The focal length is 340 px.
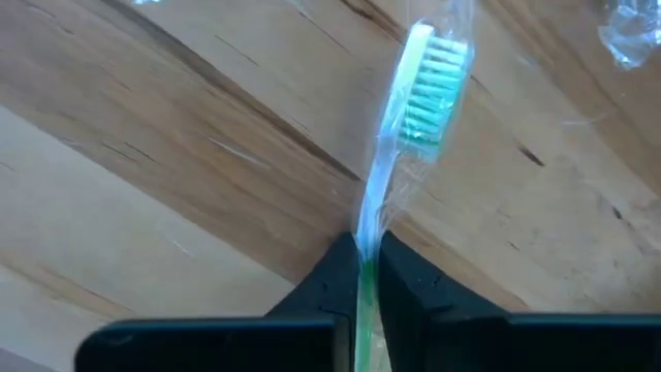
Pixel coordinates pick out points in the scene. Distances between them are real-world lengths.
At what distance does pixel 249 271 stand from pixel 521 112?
3.33 inches

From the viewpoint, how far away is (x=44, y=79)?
0.071 metres

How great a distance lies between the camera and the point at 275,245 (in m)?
0.093

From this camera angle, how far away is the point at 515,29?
7.7cm

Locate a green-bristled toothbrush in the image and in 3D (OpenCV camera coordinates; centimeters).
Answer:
(413,103), at (1.8, -2.0, 8.1)

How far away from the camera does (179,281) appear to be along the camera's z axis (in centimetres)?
9.5

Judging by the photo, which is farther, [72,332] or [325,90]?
[72,332]

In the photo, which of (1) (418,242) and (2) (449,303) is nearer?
(2) (449,303)

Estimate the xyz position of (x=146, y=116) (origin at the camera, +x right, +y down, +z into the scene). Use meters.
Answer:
(-0.044, -0.016, 0.076)

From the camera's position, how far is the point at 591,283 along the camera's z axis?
4.36 inches

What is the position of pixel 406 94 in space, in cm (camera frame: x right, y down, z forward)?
(1.6, -2.2, 8.0)

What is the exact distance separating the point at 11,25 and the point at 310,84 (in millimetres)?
61

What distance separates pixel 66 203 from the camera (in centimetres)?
8.3

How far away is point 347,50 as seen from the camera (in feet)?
0.246

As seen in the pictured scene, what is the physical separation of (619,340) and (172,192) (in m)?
0.088

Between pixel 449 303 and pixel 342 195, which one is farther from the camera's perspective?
pixel 342 195

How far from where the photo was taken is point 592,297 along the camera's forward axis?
114 millimetres
